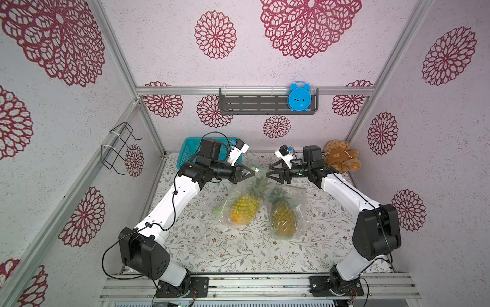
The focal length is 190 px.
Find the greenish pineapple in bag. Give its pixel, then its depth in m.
(283, 211), 0.856 m
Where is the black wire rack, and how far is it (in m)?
(113, 151), 0.764 m
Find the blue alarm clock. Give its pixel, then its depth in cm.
(299, 97), 90.4 cm
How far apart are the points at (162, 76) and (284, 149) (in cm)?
68.3
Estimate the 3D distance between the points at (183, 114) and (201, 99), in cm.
14.4
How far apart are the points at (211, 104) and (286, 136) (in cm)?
49.6
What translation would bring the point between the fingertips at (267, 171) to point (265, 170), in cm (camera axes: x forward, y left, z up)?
-2.1, 1.2, 0.1
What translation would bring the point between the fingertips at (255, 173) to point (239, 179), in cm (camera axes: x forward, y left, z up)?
-4.4, 5.6, -1.9
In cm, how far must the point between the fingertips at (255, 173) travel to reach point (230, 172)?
10.9
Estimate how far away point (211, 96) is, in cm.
99.2
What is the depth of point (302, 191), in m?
1.06
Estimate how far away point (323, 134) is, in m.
1.18
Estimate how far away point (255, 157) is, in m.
1.22
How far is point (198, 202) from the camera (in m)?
1.01
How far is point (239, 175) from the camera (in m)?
0.64
